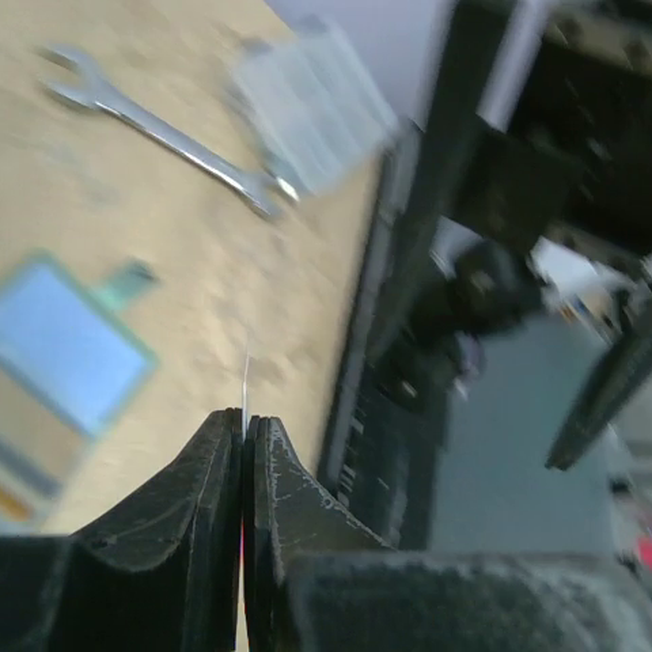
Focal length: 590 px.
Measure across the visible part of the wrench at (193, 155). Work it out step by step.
Physical size: about 19.4 cm
Edge pixels: (80, 81), (278, 210)
Size in the image = sqrt((278 - 80)^2 + (210 - 81)^2) = 236 px
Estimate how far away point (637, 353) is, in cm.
17.8
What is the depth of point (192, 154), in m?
0.476
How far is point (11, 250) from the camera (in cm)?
35.6
